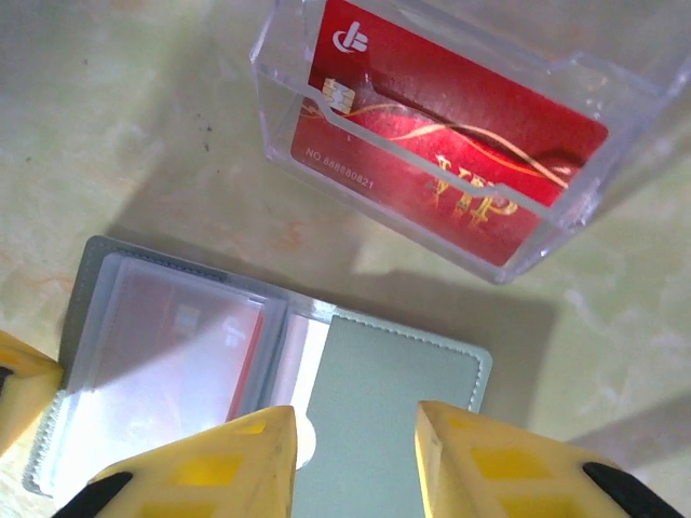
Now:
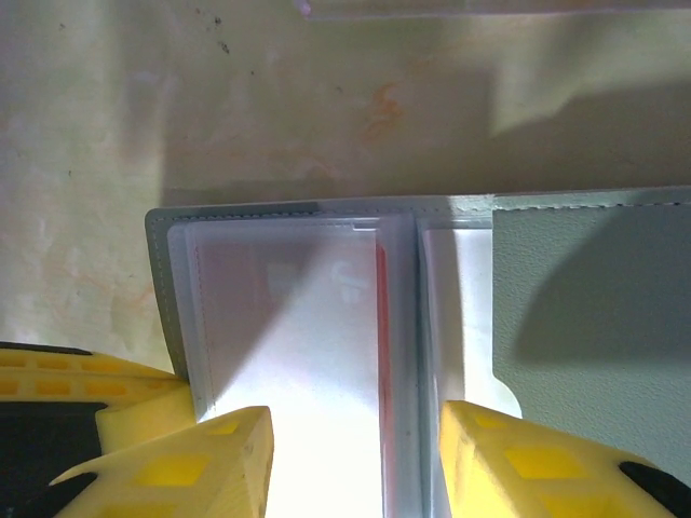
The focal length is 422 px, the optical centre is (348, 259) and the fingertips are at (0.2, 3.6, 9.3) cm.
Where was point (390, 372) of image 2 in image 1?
[241, 399]
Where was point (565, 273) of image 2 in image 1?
[359, 363]
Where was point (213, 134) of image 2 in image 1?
[171, 193]
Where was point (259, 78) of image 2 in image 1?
[221, 177]
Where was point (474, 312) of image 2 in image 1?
[306, 372]
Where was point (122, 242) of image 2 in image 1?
[50, 232]
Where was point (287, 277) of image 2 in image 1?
[191, 318]
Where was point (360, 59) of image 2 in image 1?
[289, 201]
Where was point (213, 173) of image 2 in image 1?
[158, 218]
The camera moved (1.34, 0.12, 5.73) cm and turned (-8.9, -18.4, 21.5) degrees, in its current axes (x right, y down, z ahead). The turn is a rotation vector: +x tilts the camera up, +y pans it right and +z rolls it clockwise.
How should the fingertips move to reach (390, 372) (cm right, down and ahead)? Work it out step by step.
Same point in image 1: (241, 399)
Lens distortion: small
Without the rotation = (241, 399) rotated by (8.9, 18.4, -21.5) degrees = (421, 332)
Disparity in y = 332 − 372 = -40 px
Pixels from centre = 332 − 259 = 73 px
Depth = (focal length × move down − pixels from centre × move ahead) ÷ disparity = (422 × 0.12 − 73 × 5.73) ÷ (-40) = (50.64 − 418.29) ÷ (-40) = -367.65 ÷ (-40) = 9.2 cm
Right of the camera = (x − centre x) × depth ÷ focal length = (390 − 348) × 9.2 ÷ 422 = 0.9 cm
Down from the camera = (y − centre y) × depth ÷ focal length = (372 − 259) × 9.2 ÷ 422 = 2.5 cm
From the fingertips = (right, down, depth) − fingertips = (0.9, 2.5, 9.2) − (0.2, 3.6, 9.3) = (0.7, -1.1, -0.1) cm
If I closed now, would that point be between the fingertips? maybe
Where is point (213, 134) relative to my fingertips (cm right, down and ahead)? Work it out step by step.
Same point in image 1: (171, 193)
Lens distortion: small
Without the rotation = (171, 193) rotated by (8.9, 18.4, -21.5) degrees = (288, 175)
Disparity in x = 288 − 213 = 75 px
Pixels from centre = 288 − 348 = -60 px
Depth = (focal length × move right − pixels from centre × move ahead) ÷ disparity = (422 × 1.34 − (-60) × 5.73) ÷ 75 = (565.48 − (-343.8)) ÷ 75 = 909.28 ÷ 75 = 12.1 cm
Right of the camera = (x − centre x) × depth ÷ focal length = (213 − 348) × 12.1 ÷ 422 = -3.9 cm
Down from the camera = (y − centre y) × depth ÷ focal length = (134 − 259) × 12.1 ÷ 422 = -3.6 cm
From the fingertips = (right, down, depth) − fingertips = (-3.9, -3.6, 12.1) − (0.2, 3.6, 9.3) = (-4.1, -7.2, 2.8) cm
If I closed now, would that point be between the fingertips? no
